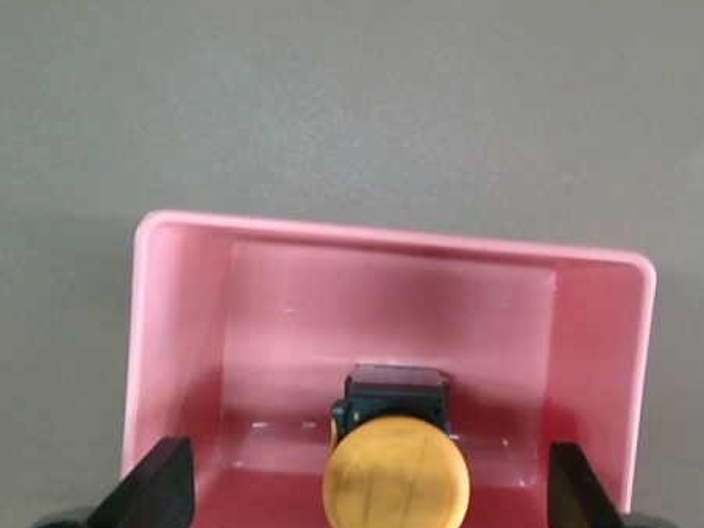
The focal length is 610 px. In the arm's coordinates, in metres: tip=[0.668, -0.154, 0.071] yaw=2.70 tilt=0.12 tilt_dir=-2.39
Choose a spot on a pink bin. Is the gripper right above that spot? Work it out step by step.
Pink bin: at (258, 311)
Spot straight below the gripper: (376, 456)
Gap right in the image ≈ -0.047 m
Gap up in the image ≈ 0.031 m
Image right, in the arm's axes = (cos(yaw), sin(yaw)) = (cos(2.70), sin(2.70)) = (-0.904, 0.427)
Image up, in the arm's axes = (-sin(yaw), cos(yaw)) = (-0.427, -0.904)
Move = gap right × image right + gap up × image up = -0.047 × (-0.904, 0.427) + 0.031 × (-0.427, -0.904) = (0.029, -0.048) m
Target = tip + move = (0.668, -0.154) + (0.029, -0.048) = (0.697, -0.202) m
Distance to move = √(0.029² + (-0.048)²) = 0.056 m
Lined up (within 0.02 m)? 0.056 ≥ 0.02, so no
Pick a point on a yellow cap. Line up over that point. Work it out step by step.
Yellow cap: at (397, 485)
Spot straight below the gripper: (376, 456)
Gap right in the image ≈ 0.005 m
Gap up in the image ≈ -0.004 m
Image right, in the arm's axes = (cos(yaw), sin(yaw)) = (cos(2.70), sin(2.70)) = (-0.904, 0.427)
Image up, in the arm's axes = (-sin(yaw), cos(yaw)) = (-0.427, -0.904)
Move = gap right × image right + gap up × image up = 0.005 × (-0.904, 0.427) + (-0.004) × (-0.427, -0.904) = (-0.003, 0.006) m
Target = tip + move = (0.668, -0.154) + (-0.003, 0.006) = (0.665, -0.148) m
Distance to move = √((-0.003)² + 0.006²) = 0.007 m
Lined up before the move (within 0.02 m)? 0.007 < 0.02, so yes
